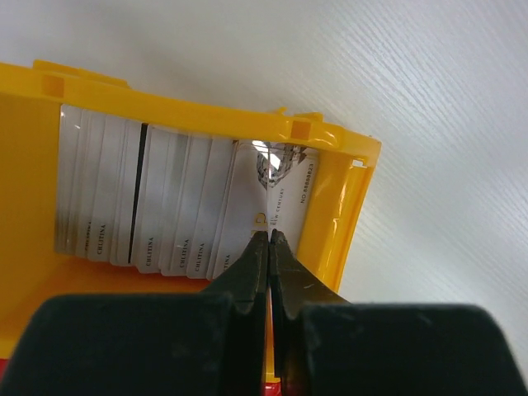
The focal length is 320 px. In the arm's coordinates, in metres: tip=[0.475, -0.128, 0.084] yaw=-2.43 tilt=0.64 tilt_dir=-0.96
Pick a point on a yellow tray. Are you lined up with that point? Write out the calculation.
Yellow tray: pixel (37, 274)
Where the gripper would land if lowered straight down: (265, 215)
Offset right in the image: about -0.120 m
Offset up in the image: about -0.022 m
Image right, in the arm's axes = (cos(yaw), sin(yaw)) = (cos(-2.43), sin(-2.43)) = (-0.757, -0.653)
Image up, in the arm's axes = (-sin(yaw), cos(yaw)) = (0.653, -0.757)
Move = offset right * image right + offset up * image up = -0.120 * (-0.757, -0.653) + (-0.022) * (0.653, -0.757) = (0.076, 0.095) m
Target = tip + move = (0.475, -0.128) + (0.076, 0.095) = (0.551, -0.033) m
Length of the move = sqrt(0.076^2 + 0.095^2) = 0.122 m
Lined up (within 0.02 m)? 0.122 >= 0.02, so no
